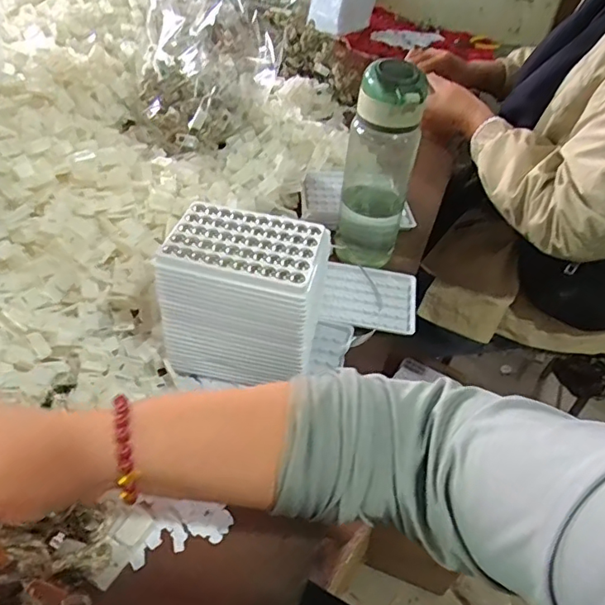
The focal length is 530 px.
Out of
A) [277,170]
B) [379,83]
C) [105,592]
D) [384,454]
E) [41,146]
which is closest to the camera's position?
[384,454]

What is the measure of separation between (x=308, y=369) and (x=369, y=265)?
0.185 meters

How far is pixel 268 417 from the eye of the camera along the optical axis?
326 millimetres

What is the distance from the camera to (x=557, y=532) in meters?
0.247

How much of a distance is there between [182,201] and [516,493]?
46.8cm

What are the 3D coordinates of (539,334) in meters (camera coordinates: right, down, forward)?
(0.414, 0.056, 0.929)

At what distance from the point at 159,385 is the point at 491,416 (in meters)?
0.303

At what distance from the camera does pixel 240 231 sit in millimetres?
457

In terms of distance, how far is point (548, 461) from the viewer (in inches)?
10.55

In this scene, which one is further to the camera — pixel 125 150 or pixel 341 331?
pixel 125 150

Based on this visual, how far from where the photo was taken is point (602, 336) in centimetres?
93.4

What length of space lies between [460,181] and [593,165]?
0.226 meters

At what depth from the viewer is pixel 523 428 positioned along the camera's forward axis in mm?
297

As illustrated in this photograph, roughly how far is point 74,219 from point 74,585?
1.111ft

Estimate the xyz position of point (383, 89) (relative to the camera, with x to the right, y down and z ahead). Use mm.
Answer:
(77, -203, 507)

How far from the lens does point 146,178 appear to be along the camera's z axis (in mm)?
635

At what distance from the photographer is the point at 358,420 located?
32.1cm

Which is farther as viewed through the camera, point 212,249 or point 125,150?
point 125,150

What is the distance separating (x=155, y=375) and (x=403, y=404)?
26.1 cm

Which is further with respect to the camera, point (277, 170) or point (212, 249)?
point (277, 170)

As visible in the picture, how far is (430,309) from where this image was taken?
935 millimetres

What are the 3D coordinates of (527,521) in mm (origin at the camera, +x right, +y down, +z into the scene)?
(110, 107, 260)

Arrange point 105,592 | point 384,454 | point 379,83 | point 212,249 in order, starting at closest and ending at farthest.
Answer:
point 384,454 < point 105,592 < point 212,249 < point 379,83
